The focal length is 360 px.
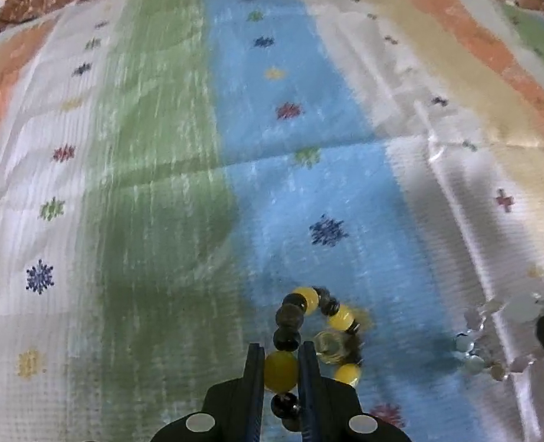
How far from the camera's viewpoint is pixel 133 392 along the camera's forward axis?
6.41 inches

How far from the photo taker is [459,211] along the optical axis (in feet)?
0.756

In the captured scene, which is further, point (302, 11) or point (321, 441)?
point (302, 11)

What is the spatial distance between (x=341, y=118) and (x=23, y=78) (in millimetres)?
358

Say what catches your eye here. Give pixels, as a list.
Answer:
- pale clear-bead bracelet (489, 335)

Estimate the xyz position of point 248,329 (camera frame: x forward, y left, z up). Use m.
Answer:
(0.189, 0.013, -0.058)

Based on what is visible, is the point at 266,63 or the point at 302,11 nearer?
the point at 266,63

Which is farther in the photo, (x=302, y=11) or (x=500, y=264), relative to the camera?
(x=302, y=11)

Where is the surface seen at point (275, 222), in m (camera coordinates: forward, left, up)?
(0.227, -0.002, -0.001)

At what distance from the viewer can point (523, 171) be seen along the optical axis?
0.256 metres

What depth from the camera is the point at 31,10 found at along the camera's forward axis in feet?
1.501

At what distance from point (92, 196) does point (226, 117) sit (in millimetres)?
119

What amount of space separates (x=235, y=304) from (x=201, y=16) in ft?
1.163

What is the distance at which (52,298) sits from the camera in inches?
7.52

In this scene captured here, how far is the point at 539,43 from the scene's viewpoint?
1.496 ft

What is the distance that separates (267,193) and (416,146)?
0.123 meters

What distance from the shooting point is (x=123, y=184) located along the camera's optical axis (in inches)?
9.58

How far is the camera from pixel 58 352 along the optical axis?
171 mm
